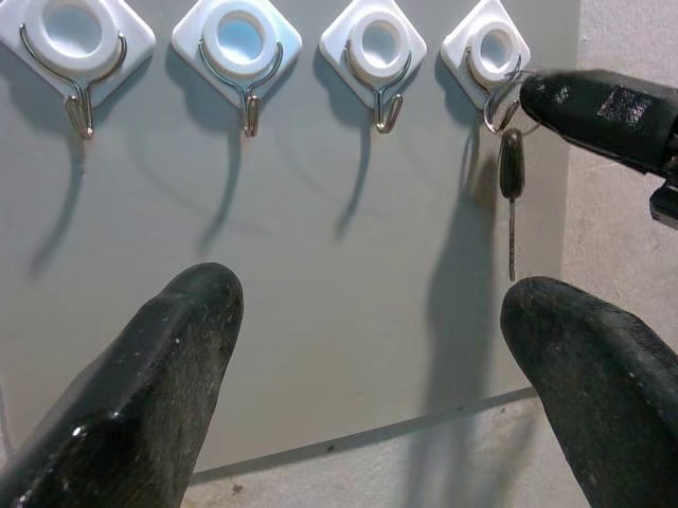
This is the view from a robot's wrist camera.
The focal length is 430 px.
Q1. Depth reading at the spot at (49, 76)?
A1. 152mm

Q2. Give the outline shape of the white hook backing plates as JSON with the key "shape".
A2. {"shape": "diamond"}

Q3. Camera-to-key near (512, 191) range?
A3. 230mm

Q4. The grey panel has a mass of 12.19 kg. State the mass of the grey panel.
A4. 12.19 kg

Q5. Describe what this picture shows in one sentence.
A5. Black gripper fingers are in front of a grey panel with a row of four white hooks, and a small dark item with a thin metal shaft hangs at the rightmost hook.

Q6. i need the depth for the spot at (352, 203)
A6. 205mm

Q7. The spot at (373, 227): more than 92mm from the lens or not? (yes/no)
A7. Yes

